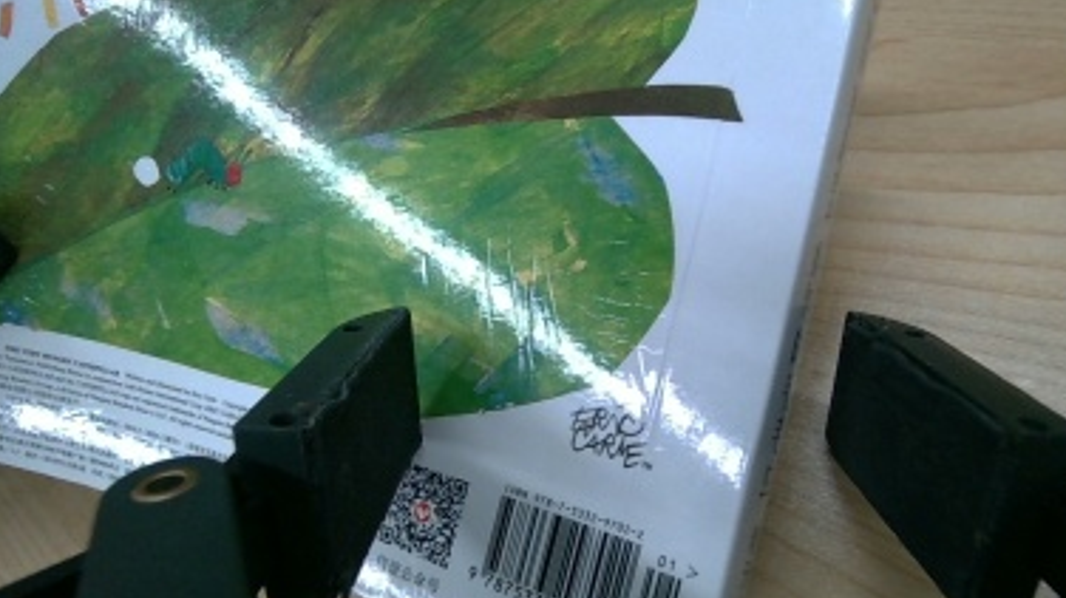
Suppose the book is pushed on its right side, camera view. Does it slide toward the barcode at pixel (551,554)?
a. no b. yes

a

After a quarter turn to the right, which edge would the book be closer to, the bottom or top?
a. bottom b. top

b

